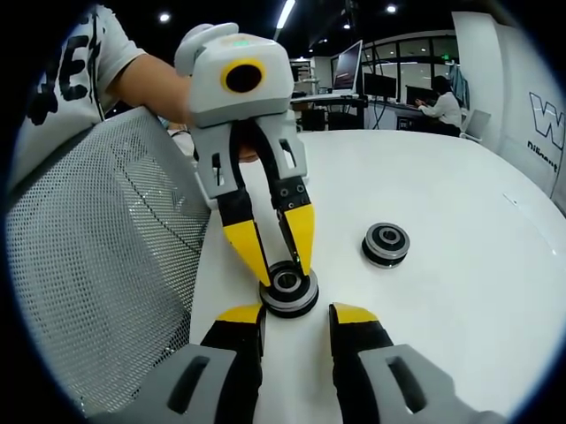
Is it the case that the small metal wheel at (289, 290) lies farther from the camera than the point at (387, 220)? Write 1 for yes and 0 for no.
0

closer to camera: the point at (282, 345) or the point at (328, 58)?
the point at (282, 345)

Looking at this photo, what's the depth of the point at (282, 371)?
8.9 cm

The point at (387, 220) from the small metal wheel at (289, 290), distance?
14.0 cm

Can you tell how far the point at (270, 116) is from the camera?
13.4 cm

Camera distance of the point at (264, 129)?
13.2 cm

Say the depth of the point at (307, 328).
11.3 cm

